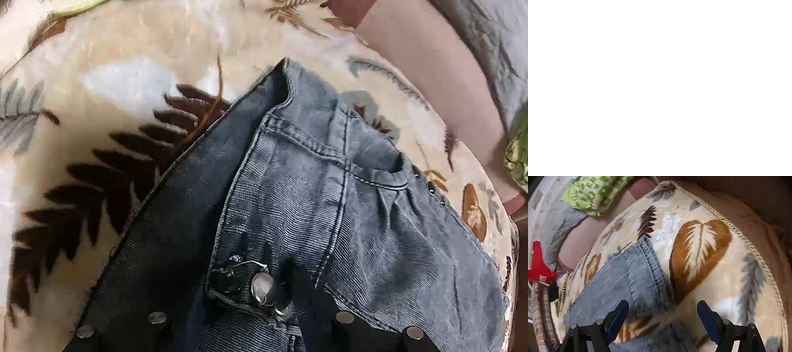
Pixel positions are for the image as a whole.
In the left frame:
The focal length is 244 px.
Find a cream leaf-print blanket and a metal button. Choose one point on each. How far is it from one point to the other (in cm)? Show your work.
Cream leaf-print blanket: at (90, 104), depth ~ 9.1 cm
Metal button: at (263, 287), depth ~ 10.5 cm
Gap in the image plane ~ 11.8 cm
Depth gap = 10.5 - 9.1 = 1.4 cm
Straight-line distance = sqrt(gap in the image plane**2 + depth gap**2) = sqrt(11.8**2 + 1.4**2) = 11.9 cm
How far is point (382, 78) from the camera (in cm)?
26.5
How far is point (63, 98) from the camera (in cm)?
7.9
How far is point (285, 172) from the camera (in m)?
0.134
